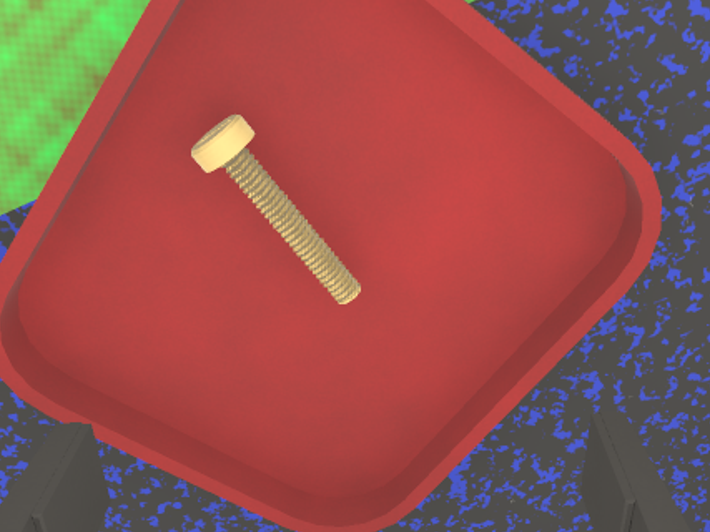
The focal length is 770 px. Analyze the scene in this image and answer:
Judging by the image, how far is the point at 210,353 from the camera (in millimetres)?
225

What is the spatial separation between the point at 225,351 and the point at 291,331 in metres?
0.020

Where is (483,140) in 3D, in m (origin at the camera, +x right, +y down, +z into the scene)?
(0.033, -0.032, 0.198)

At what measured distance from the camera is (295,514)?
23.8 centimetres

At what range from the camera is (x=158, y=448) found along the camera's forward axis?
22.6 cm

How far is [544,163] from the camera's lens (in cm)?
20.1

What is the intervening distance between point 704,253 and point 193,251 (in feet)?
0.470

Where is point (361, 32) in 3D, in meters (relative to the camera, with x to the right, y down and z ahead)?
(0.002, -0.055, 0.187)

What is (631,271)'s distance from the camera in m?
0.200

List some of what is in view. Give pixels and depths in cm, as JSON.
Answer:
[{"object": "bolt", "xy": [271, 201], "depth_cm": 19.4}, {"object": "tray", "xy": [378, 173], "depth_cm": 20.2}]

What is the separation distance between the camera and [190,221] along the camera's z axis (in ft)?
0.679

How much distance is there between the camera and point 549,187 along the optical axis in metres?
0.204

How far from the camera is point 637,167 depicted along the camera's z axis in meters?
0.188
